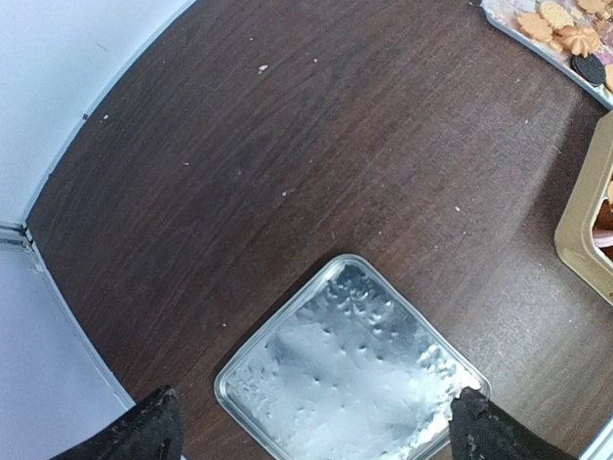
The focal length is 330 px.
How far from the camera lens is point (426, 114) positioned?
278mm

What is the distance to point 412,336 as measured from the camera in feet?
0.83

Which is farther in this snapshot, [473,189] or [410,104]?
[410,104]

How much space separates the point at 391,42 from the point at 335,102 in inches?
3.70

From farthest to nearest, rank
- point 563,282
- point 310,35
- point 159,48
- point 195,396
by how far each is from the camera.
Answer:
point 159,48
point 310,35
point 195,396
point 563,282

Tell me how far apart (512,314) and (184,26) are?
1.598 feet

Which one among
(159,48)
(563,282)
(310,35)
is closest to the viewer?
(563,282)

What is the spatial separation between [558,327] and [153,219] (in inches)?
16.09

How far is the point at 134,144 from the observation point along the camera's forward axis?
335 millimetres

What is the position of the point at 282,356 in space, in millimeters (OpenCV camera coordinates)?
(-21, 110, 270)

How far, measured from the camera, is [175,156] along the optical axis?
320 mm

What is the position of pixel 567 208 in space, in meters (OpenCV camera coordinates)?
(0.239, -0.022, 0.235)

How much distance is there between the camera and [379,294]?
0.859 ft

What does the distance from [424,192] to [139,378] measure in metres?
0.34

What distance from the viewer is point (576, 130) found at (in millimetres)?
247

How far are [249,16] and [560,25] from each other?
0.36 meters

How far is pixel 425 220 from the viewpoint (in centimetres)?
26.6

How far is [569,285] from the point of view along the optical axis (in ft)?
0.76

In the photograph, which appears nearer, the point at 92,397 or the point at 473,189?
the point at 473,189

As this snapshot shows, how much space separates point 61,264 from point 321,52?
0.40 meters

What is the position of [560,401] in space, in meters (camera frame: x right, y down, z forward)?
(0.241, 0.161, 0.216)

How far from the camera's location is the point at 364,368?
257 mm
